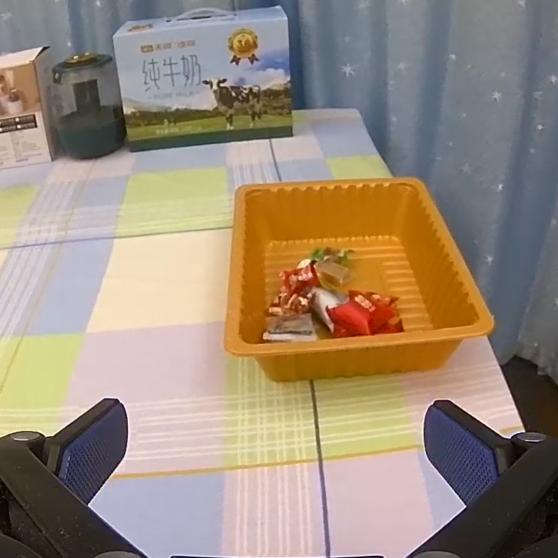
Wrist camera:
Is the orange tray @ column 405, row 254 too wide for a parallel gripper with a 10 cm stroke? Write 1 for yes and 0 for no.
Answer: 1
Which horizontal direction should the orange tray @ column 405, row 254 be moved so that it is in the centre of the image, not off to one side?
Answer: Left
